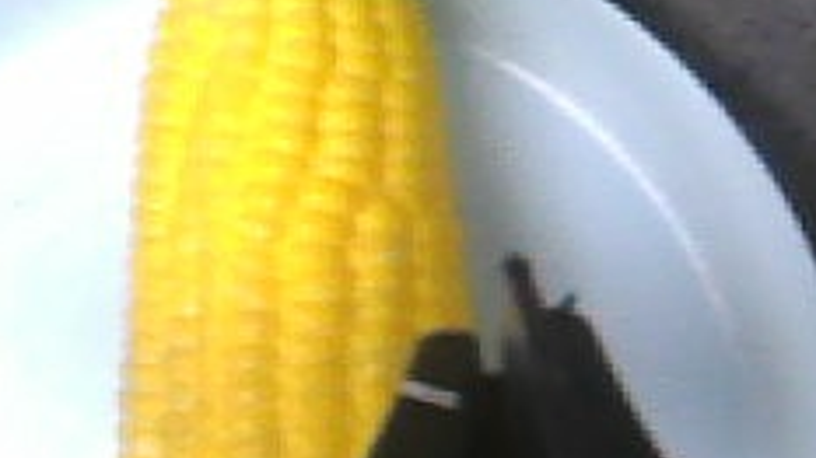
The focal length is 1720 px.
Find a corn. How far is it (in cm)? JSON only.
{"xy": [292, 194], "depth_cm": 22.7}
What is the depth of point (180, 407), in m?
0.223
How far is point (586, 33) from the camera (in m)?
0.257
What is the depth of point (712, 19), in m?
0.277
